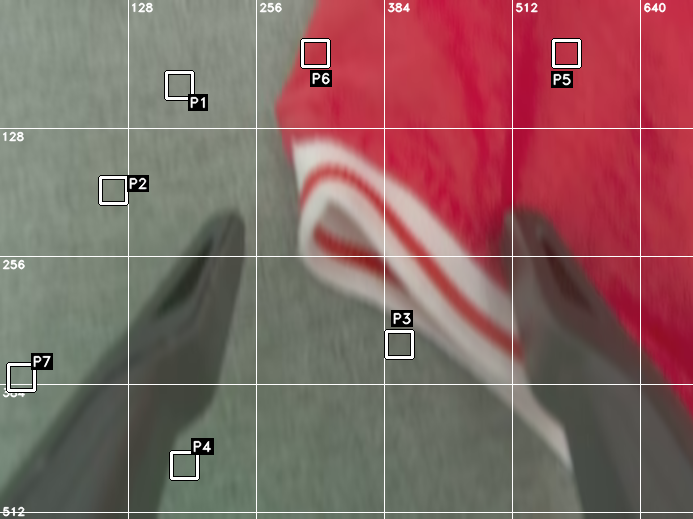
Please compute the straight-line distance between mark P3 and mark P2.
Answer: 6.1 centimetres
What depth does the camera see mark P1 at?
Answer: 12.7 centimetres
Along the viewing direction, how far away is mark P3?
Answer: 11.6 centimetres
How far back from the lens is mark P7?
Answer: 11.3 centimetres
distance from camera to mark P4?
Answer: 11.1 centimetres
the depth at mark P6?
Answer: 11.1 centimetres
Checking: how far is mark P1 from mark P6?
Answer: 3.3 centimetres
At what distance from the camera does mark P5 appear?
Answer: 11.3 centimetres
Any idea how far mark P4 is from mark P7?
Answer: 3.2 centimetres
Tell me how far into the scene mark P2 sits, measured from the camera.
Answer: 12.1 centimetres
